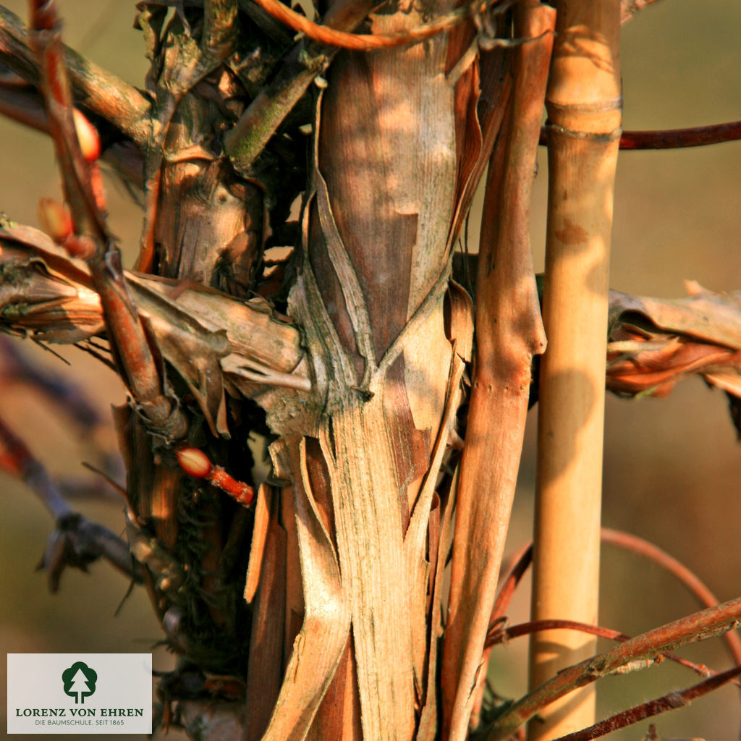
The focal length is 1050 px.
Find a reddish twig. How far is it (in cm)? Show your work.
Location: (582, 628)
Edge pixels: (493, 626), (736, 682)
Span in the image = √((736 - 493)² + (682 - 626)²) = 249 px
Real span ≈ 5.1 cm
Depth = focal length · real span / span in the image = 1050 · 5.1 / 249 = 21.5 cm
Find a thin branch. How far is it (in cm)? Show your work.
Location: (494, 375)
Edge pixels: (458, 734), (535, 2)
Span in the image = √((535 - 458)² + (734 - 2)²) = 736 px
Real span ≈ 14.3 cm
Depth = focal length · real span / span in the image = 1050 · 14.3 / 736 = 20.4 cm
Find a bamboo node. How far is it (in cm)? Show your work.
Location: (582, 134)
Edge pixels: (545, 129), (619, 137)
Span in the image = √((619 - 545)² + (137 - 129)²) = 74 px
Real span ≈ 1.5 cm
Depth = focal length · real span / span in the image = 1050 · 1.5 / 74 = 21.3 cm
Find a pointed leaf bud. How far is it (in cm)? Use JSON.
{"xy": [87, 137], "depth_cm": 16.5}
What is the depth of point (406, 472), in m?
0.197
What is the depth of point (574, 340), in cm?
20.9
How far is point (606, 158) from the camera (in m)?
0.208
